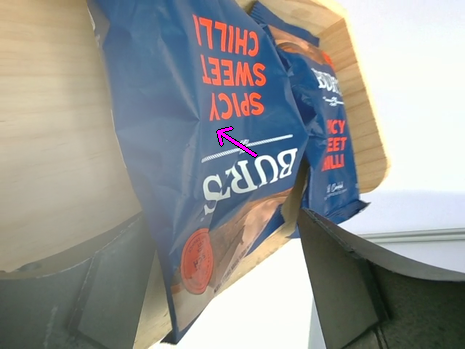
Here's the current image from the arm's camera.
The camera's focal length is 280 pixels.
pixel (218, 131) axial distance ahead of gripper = 25 mm
